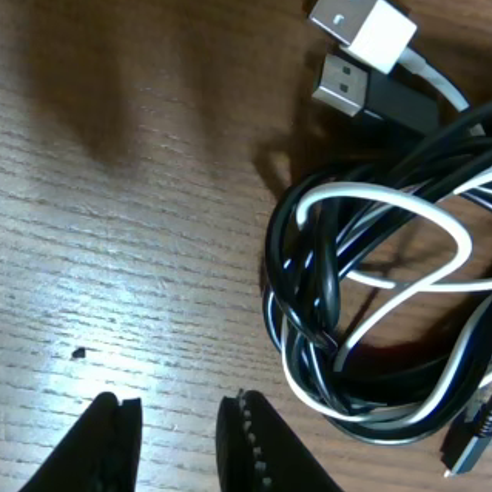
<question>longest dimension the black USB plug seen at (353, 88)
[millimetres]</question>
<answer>approx. 33 millimeters</answer>
